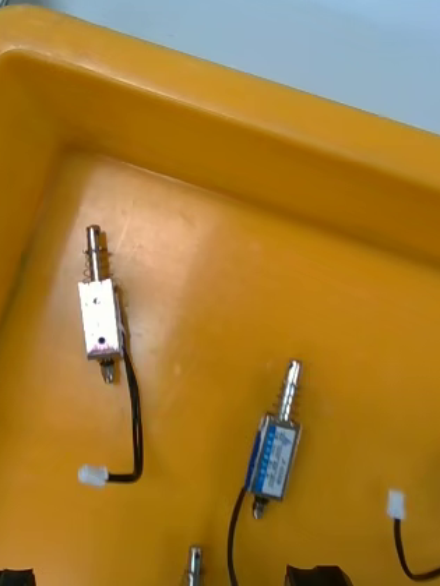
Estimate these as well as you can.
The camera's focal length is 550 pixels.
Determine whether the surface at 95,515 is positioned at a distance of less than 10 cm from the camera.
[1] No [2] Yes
[1]
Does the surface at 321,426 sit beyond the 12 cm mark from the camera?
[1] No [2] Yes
[2]
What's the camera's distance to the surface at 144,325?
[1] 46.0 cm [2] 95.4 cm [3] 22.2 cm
[3]
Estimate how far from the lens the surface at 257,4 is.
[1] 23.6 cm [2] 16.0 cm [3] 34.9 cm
[1]
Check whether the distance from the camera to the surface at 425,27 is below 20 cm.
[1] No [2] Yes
[1]
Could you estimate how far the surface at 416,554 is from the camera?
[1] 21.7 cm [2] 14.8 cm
[1]
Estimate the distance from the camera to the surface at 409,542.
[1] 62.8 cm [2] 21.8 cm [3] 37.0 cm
[2]
